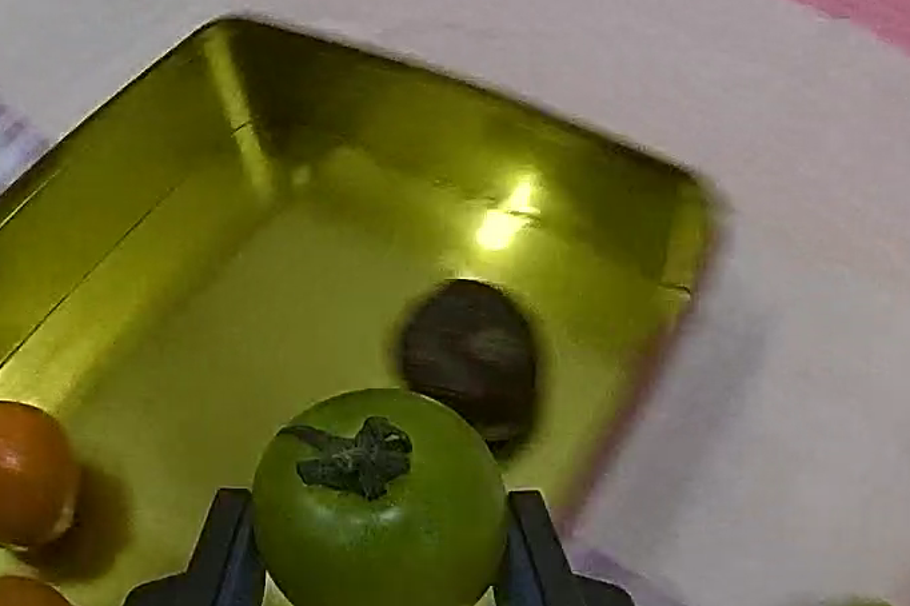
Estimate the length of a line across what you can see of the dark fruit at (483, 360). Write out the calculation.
Physical size ≈ 4.0 cm
Opposite edges: (412, 305), (540, 405)
Size in the image = √((540 − 412)² + (405 − 305)²) = 162 px
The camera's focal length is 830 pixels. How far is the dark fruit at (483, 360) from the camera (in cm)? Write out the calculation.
Distance = focal length × physical size ÷ size in the image = 830 × 4.0 ÷ 162 = 20.5 cm
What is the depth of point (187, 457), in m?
0.218
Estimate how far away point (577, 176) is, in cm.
21.7
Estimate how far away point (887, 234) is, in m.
0.227
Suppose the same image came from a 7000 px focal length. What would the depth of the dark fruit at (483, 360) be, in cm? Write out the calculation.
Distance = focal length × physical size ÷ size in the image = 7000 × 4.0 ÷ 162 = 172.8 cm
